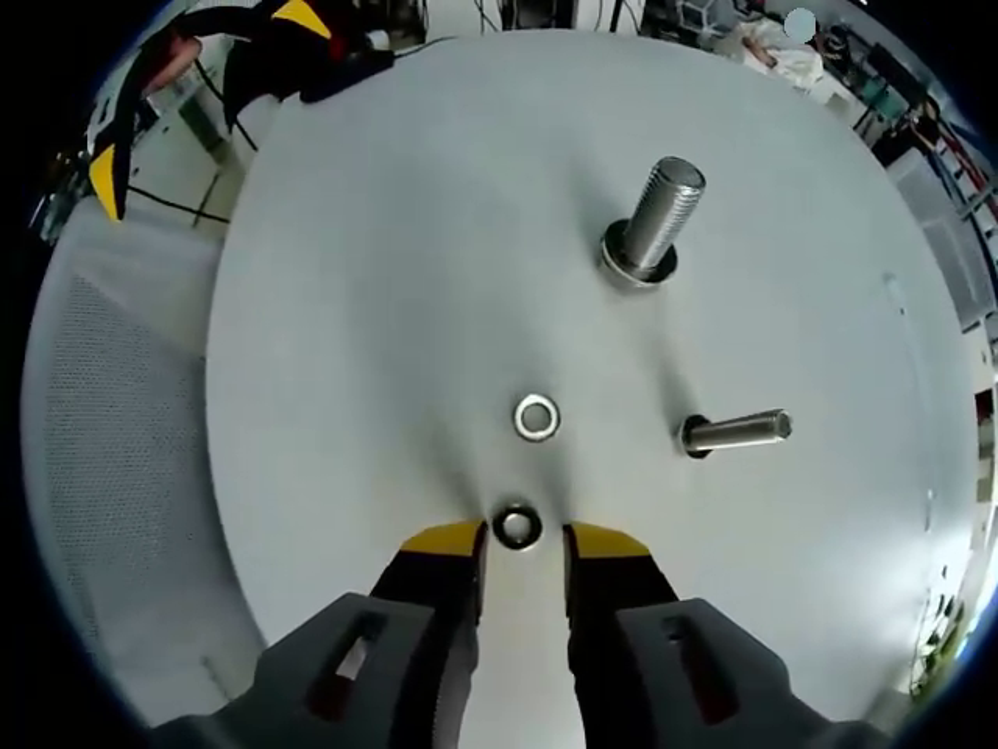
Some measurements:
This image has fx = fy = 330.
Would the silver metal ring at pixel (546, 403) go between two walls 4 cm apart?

Yes

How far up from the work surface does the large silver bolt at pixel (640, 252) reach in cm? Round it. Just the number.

7

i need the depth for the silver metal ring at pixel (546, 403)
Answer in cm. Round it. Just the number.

13

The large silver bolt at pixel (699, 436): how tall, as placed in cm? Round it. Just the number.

6

